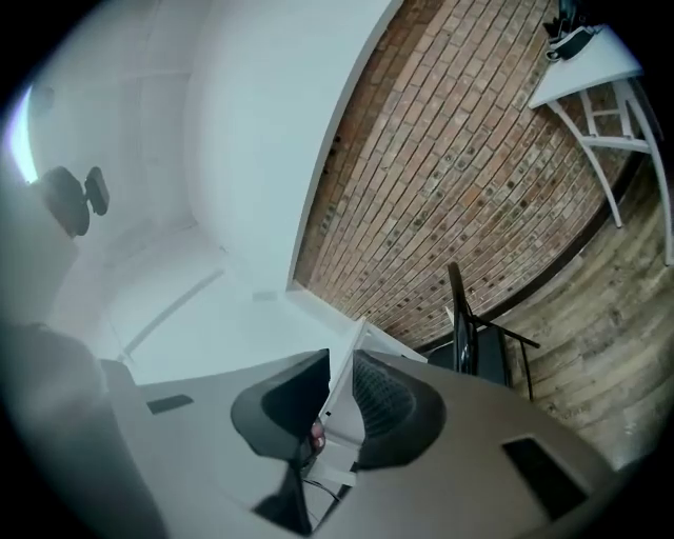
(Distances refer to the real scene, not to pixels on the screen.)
(1) Could you work out the distance between the spot at 354,187 and the spot at 321,145? No need to be exact.
Solution: Measured point to point, the spot at 354,187 and the spot at 321,145 are 27 centimetres apart.
(2) How much is the distance from the spot at 398,325 to the spot at 339,324? No need to be exact.
Solution: The estimated distance from the spot at 339,324 to the spot at 398,325 is 51 centimetres.
(3) the spot at 376,301 further than 270 centimetres from cam
Solution: Nope
(4) Work out how far the spot at 440,246 is from the spot at 376,301. No need to be exact.
Solution: The distance separating the spot at 440,246 and the spot at 376,301 is roughly 61 centimetres.
